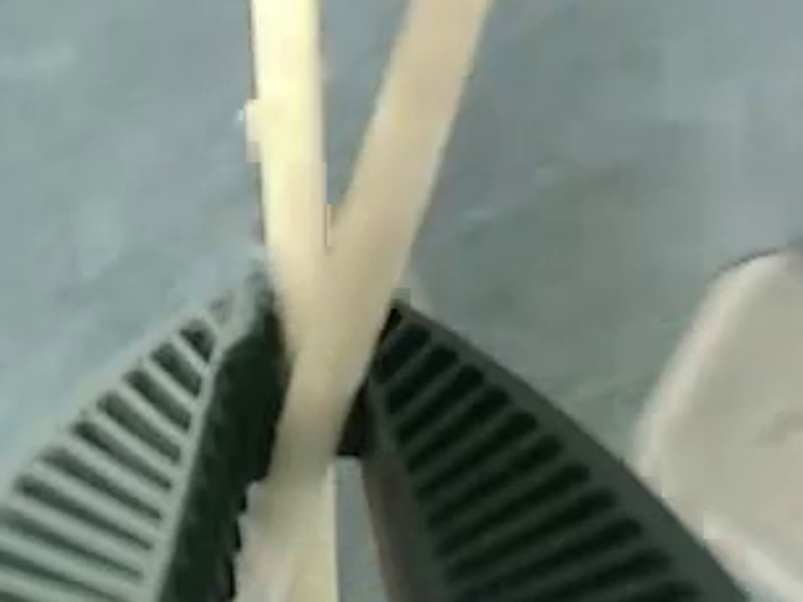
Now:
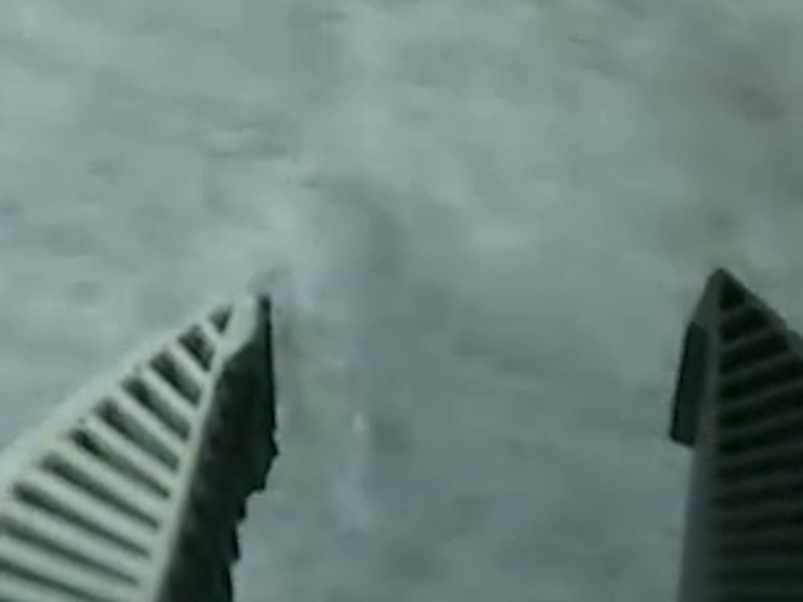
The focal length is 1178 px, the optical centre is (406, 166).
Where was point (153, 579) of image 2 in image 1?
on the gripper
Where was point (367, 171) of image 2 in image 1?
out of view
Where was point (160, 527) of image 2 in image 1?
on the gripper
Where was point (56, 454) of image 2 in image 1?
on the gripper
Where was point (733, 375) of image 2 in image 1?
on the gripper
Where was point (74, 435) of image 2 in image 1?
on the gripper
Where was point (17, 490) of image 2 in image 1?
on the gripper
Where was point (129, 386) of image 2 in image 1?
on the gripper
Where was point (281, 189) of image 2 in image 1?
out of view
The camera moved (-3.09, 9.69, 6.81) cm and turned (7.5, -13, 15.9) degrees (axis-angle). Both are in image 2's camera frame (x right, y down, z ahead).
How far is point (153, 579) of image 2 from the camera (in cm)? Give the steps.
Match in image 1: it moves with the camera, so can't triangulate
Depth ≈ 8.8 cm
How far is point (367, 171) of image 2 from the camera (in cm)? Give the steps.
Match in image 1: out of view, so can't triangulate
Depth ≈ 17.3 cm
